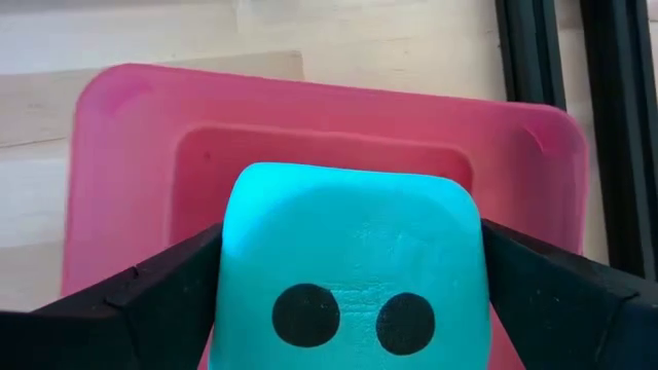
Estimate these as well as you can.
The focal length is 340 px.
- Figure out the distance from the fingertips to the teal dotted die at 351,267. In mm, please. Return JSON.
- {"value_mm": 28}
